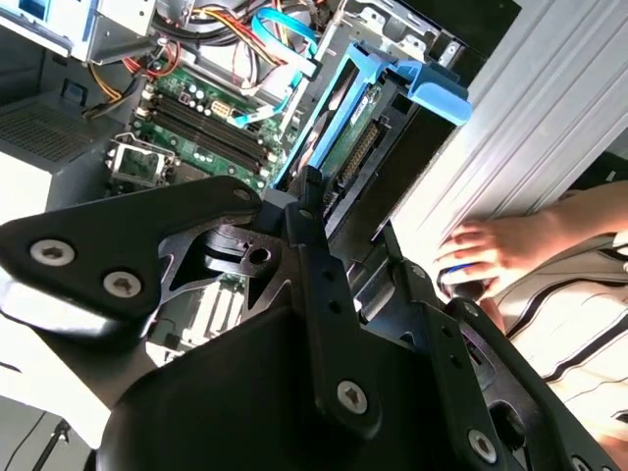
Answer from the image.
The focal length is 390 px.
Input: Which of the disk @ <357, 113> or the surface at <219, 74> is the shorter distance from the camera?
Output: disk @ <357, 113>
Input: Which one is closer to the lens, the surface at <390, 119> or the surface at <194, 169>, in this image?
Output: surface at <390, 119>
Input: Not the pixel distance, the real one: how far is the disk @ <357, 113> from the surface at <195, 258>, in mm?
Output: 84
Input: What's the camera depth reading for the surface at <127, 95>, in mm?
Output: 419
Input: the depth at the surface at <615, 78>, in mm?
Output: 436
